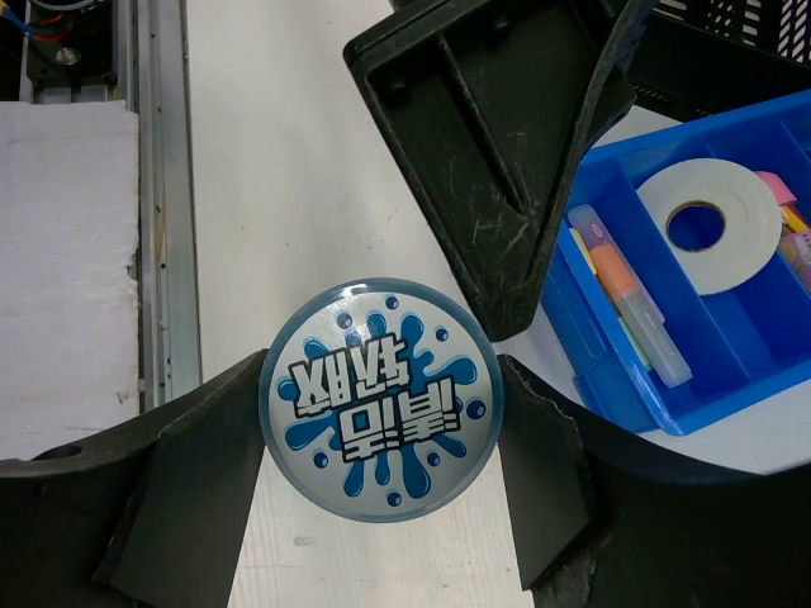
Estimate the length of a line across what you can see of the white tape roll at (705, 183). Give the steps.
Actual span: about 10.3 cm
Opposite edges: (685, 160), (753, 275)
Apparent span = sqrt((753 - 685)^2 + (275 - 160)^2) = 134 px
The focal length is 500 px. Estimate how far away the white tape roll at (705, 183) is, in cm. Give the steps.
Depth = focal length * actual span / apparent span = 500 * 10.3 / 134 = 38.4 cm
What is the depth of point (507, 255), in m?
0.131
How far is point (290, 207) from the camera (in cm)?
40.8
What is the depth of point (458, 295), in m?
0.395
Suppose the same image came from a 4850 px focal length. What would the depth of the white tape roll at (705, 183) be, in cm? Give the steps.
Depth = focal length * actual span / apparent span = 4850 * 10.3 / 134 = 372.8 cm
